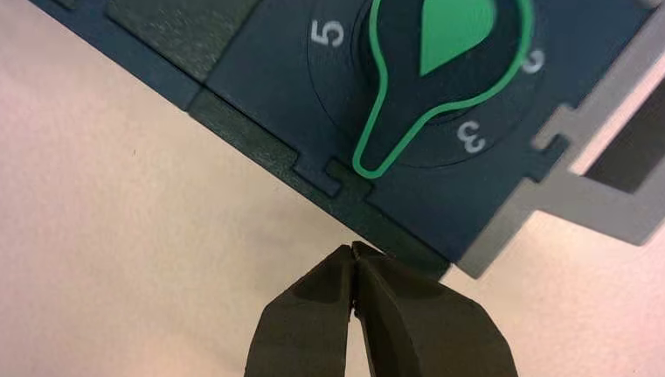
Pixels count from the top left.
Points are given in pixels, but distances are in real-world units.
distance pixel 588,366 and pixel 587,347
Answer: 0.012 metres.
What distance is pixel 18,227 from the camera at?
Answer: 0.211 metres.
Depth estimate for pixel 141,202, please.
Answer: 0.210 metres.
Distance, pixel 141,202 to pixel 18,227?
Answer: 0.074 metres.
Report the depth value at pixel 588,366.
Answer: 0.221 metres.
